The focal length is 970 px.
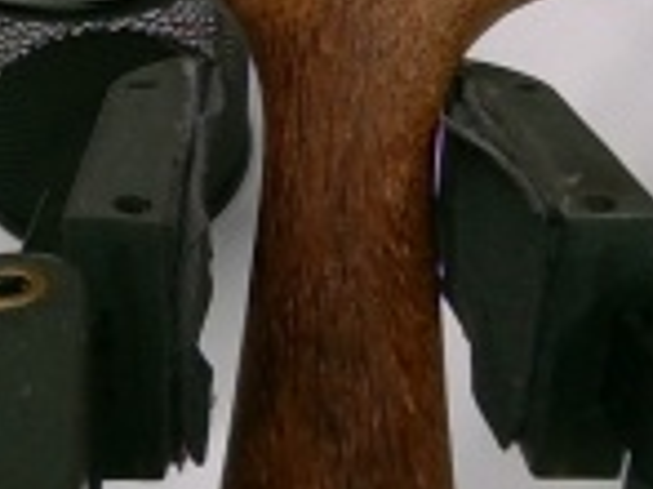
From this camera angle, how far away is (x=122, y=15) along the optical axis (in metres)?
0.184

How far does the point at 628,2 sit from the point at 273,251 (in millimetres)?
280

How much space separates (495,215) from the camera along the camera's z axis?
0.084 meters

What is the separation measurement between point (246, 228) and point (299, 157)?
17.8 cm

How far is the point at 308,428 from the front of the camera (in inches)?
3.65

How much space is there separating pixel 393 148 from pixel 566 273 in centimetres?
2.6

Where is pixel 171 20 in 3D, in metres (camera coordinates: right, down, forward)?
(-0.032, -0.046, 0.194)

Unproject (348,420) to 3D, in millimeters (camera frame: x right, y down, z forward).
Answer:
(2, 16, 93)

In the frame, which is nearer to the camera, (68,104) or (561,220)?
(561,220)

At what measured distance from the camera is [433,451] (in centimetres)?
9.5

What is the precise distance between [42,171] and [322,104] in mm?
155

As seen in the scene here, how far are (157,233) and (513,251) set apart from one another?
29mm

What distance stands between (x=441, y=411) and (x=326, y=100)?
0.106ft

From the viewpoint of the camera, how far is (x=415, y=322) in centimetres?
9.6

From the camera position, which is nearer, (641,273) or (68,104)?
(641,273)

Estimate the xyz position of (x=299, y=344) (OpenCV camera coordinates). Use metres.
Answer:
(-0.003, 0.009, 0.094)

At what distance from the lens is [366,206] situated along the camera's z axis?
0.095 m

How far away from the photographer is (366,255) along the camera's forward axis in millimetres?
95

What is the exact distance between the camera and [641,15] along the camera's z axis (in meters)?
0.335

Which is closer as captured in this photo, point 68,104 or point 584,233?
point 584,233

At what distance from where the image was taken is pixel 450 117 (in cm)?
9.8
